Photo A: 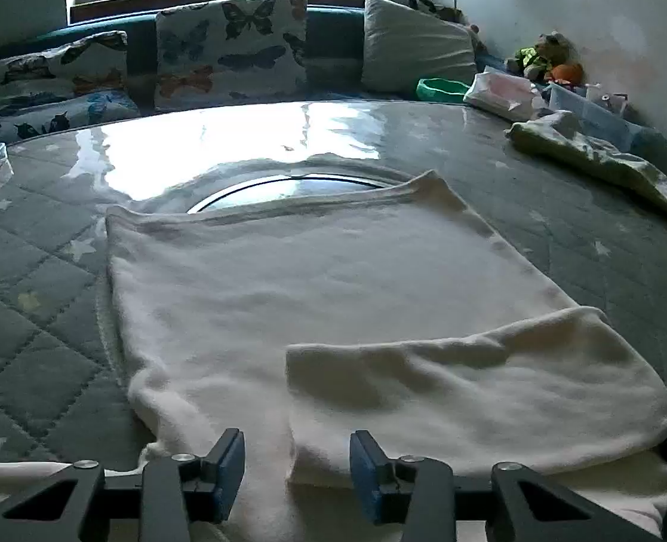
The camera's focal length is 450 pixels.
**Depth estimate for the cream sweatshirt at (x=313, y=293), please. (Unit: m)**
The cream sweatshirt at (x=313, y=293) sits about 0.266 metres away.

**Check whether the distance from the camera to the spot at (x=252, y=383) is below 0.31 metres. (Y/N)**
Y

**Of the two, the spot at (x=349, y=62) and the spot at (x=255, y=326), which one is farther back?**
That would be the spot at (x=349, y=62).

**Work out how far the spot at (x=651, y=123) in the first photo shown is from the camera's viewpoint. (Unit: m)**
Looks like 1.396 metres.

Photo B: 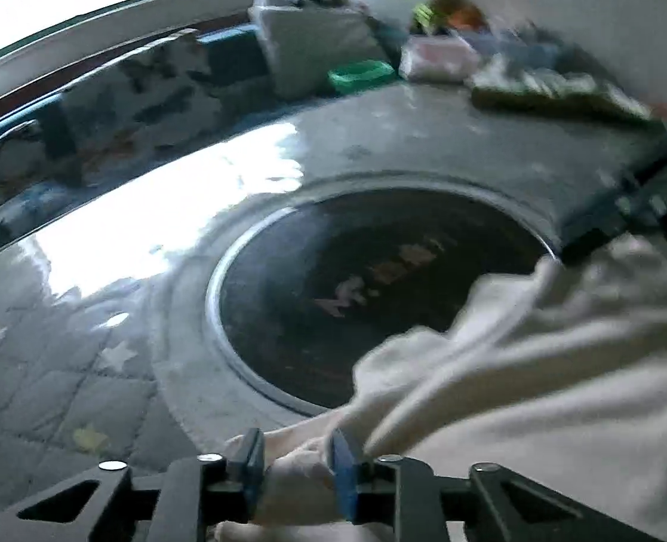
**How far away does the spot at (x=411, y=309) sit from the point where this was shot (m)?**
I'd estimate 0.254 metres.

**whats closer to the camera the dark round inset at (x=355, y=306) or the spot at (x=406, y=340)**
The spot at (x=406, y=340).

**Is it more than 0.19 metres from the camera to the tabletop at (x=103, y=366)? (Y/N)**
Y

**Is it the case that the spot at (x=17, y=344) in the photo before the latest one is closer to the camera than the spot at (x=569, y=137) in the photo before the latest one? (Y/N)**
Y

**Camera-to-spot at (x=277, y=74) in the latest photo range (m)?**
Estimated at 1.818 metres.

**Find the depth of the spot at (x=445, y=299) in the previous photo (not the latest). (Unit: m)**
Close to 0.276 metres.

